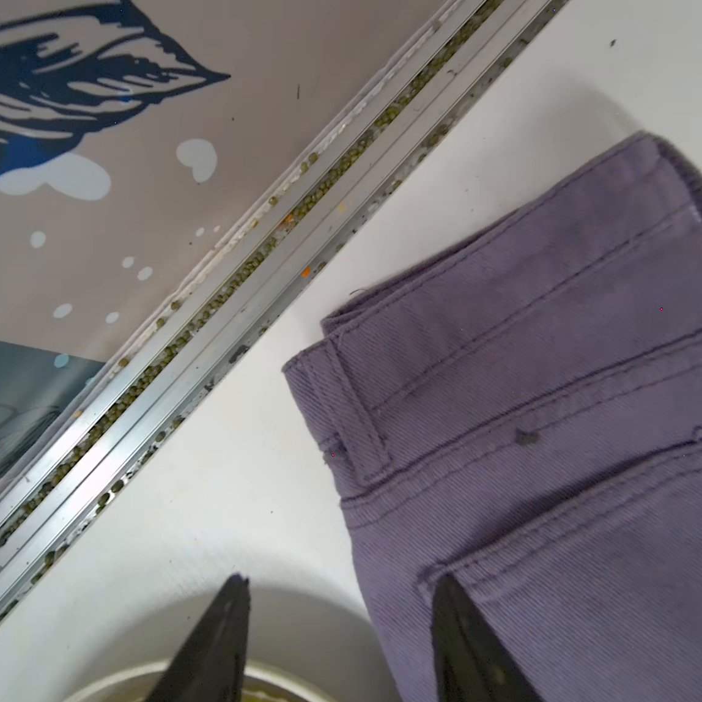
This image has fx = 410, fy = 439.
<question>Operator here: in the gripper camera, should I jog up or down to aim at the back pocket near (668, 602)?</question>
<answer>down</answer>
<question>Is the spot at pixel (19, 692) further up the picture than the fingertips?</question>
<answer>no</answer>
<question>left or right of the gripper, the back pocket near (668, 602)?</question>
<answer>right</answer>
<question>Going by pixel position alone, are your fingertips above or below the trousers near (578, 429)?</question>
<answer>below</answer>
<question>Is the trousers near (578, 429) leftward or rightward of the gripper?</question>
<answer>right</answer>
